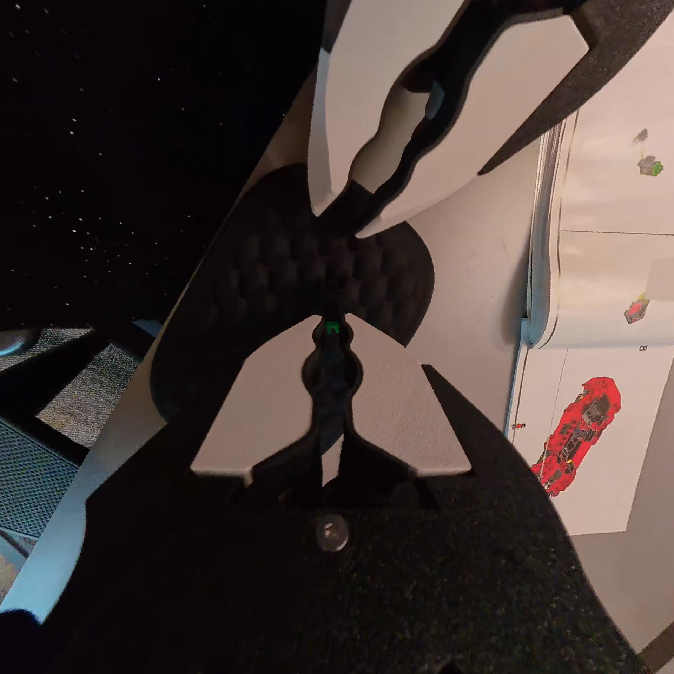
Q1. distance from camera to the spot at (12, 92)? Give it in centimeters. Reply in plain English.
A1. The spot at (12, 92) has a depth from the camera of 11.2 cm.

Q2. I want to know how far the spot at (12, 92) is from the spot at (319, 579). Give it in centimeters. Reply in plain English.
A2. Measured in 3D, the distance from the spot at (12, 92) to the spot at (319, 579) is 19.7 cm.

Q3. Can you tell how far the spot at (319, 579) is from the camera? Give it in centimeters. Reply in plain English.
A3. The estimated depth of the spot at (319, 579) from the camera is 4.4 cm.

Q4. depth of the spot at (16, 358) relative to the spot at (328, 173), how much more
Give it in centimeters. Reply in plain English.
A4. The camera's distance to the spot at (16, 358) is greater than its distance to the spot at (328, 173) by 71.7 cm.

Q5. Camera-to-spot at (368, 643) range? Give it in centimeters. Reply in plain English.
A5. The camera sees the spot at (368, 643) at a depth of 3.9 cm.

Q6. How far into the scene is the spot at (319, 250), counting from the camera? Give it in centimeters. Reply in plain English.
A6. From the viewpoint of this photo, the spot at (319, 250) is 15.4 cm away.

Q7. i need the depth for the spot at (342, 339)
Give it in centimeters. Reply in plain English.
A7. From the viewpoint of this photo, the spot at (342, 339) is 12.4 cm away.

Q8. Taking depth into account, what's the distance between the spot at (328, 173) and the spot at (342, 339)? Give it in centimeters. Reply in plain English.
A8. The distance of the spot at (328, 173) from the spot at (342, 339) is about 6.6 cm.

